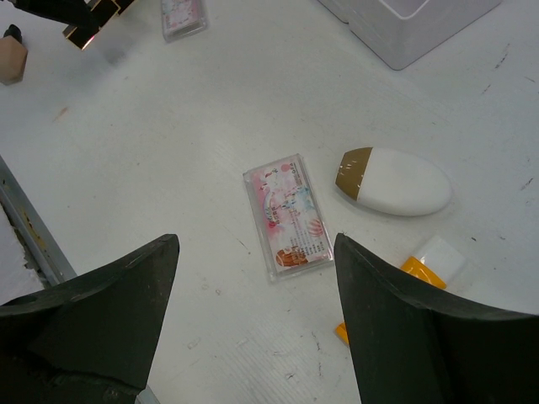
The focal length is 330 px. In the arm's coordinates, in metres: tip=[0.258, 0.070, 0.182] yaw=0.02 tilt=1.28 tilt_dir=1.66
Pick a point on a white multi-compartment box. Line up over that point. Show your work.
White multi-compartment box: pixel (401, 29)
Where the gripper would land: (304, 293)
Error right in the picture ≈ 0.107 m
Error up in the picture ≈ 0.228 m
Picture right, in the arm's axes = (cos(yaw), sin(yaw)) = (cos(0.02), sin(0.02)) = (1.000, 0.020)
Picture up, in the arm's axes = (-sin(yaw), cos(yaw)) = (-0.020, 1.000)
Move = error right × picture right + error up × picture up = 0.107 × (1.000, 0.020) + 0.228 × (-0.020, 1.000) = (0.102, 0.230) m
New position = tip + move = (0.258, 0.070) + (0.102, 0.230) = (0.360, 0.300) m
Length of the move = √(0.102² + 0.230²) = 0.252 m
Lined up before the move (within 0.02 m)? 0.252 ≥ 0.02, so no
